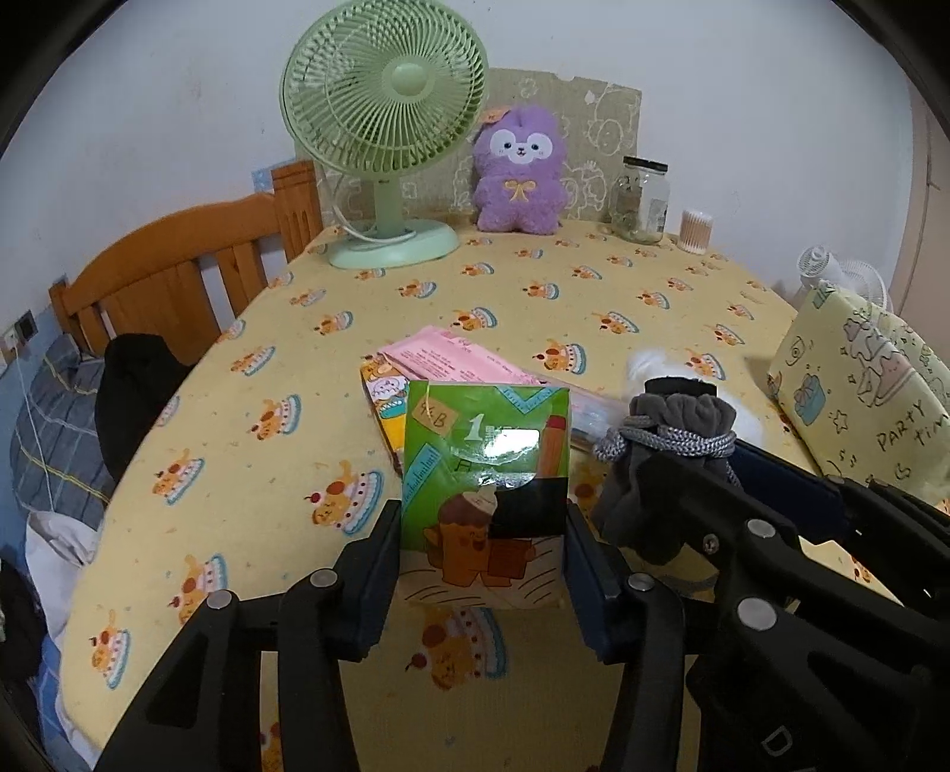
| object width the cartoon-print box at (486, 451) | 2 in. |
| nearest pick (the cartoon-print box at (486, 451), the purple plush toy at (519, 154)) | The cartoon-print box. |
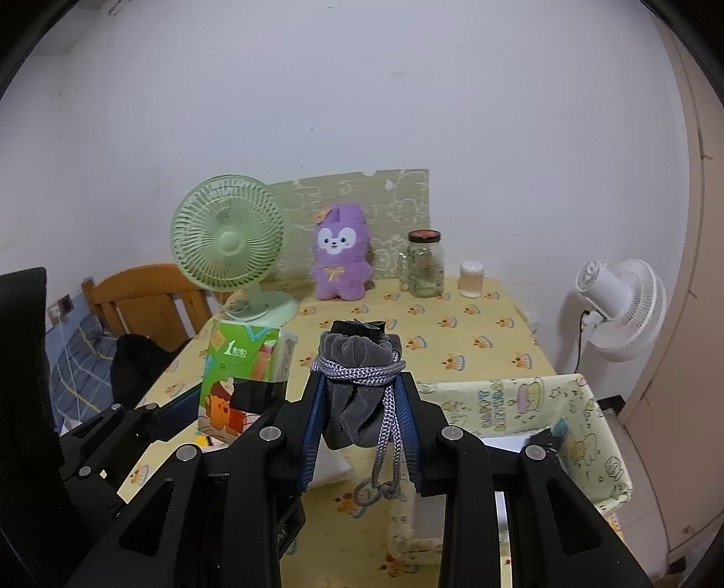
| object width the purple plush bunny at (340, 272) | 5 in. |
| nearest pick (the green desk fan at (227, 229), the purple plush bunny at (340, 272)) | The green desk fan. |
